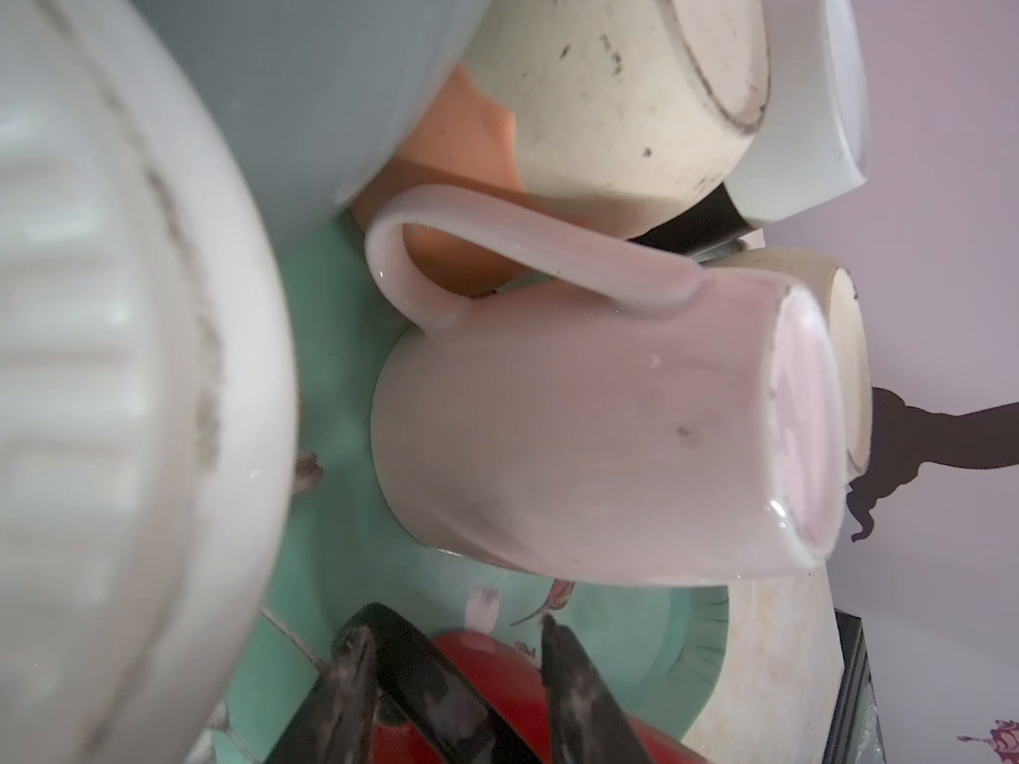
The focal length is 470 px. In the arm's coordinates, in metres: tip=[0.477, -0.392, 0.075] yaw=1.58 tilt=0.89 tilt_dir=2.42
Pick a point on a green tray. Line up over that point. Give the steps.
Green tray: pixel (352, 560)
Where the gripper would land: (336, 605)
Gap right in the image ≈ 0.004 m
Gap up in the image ≈ 0.011 m
Image right, in the arm's axes = (cos(yaw), sin(yaw)) = (cos(1.58), sin(1.58)) = (-0.009, 1.000)
Image up, in the arm's axes = (-sin(yaw), cos(yaw)) = (-1.000, -0.009)
Move = gap right * image right + gap up * image up = 0.004 * (-0.009, 1.000) + 0.011 * (-1.000, -0.009) = (-0.011, 0.004) m
Target = tip + move = (0.477, -0.392) + (-0.011, 0.004) = (0.466, -0.388) m
Distance to move = sqrt((-0.011)^2 + 0.004^2) = 0.012 m
Already lined up (within 0.02 m)? 0.012 < 0.02, so yes
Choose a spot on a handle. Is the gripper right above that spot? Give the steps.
Handle: pixel (642, 278)
Where the gripper would land: (336, 605)
Gap right in the image ≈ 0.023 m
Gap up in the image ≈ 0.072 m
Image right, in the arm's axes = (cos(yaw), sin(yaw)) = (cos(1.58), sin(1.58)) = (-0.009, 1.000)
Image up, in the arm's axes = (-sin(yaw), cos(yaw)) = (-1.000, -0.009)
Move = gap right * image right + gap up * image up = 0.023 * (-0.009, 1.000) + 0.072 * (-1.000, -0.009) = (-0.072, 0.022) m
Target = tip + move = (0.477, -0.392) + (-0.072, 0.022) = (0.405, -0.370) m
Distance to move = sqrt((-0.072)^2 + 0.022^2) = 0.075 m
Lined up (within 0.02 m)? 0.075 >= 0.02, so no
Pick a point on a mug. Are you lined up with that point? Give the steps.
Mug: pixel (610, 413)
Where the gripper would land: (336, 605)
Gap right in the image ≈ 0.021 m
Gap up in the image ≈ 0.047 m
Image right, in the arm's axes = (cos(yaw), sin(yaw)) = (cos(1.58), sin(1.58)) = (-0.009, 1.000)
Image up, in the arm's axes = (-sin(yaw), cos(yaw)) = (-1.000, -0.009)
Move = gap right * image right + gap up * image up = 0.021 * (-0.009, 1.000) + 0.047 * (-1.000, -0.009) = (-0.047, 0.021) m
Target = tip + move = (0.477, -0.392) + (-0.047, 0.021) = (0.430, -0.371) m
Distance to move = sqrt((-0.047)^2 + 0.021^2) = 0.051 m
Lined up (within 0.02 m)? 0.051 >= 0.02, so no
